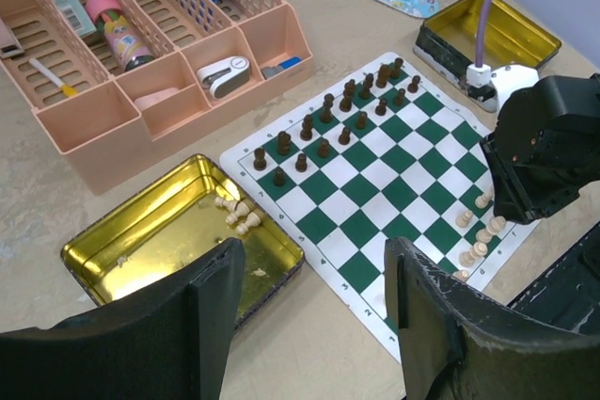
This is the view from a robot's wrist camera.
distance camera the board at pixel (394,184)
Answer:
Approx. 522 mm
How far left or right should I steer the arm to line up with the board?
Answer:
Right: 77 mm
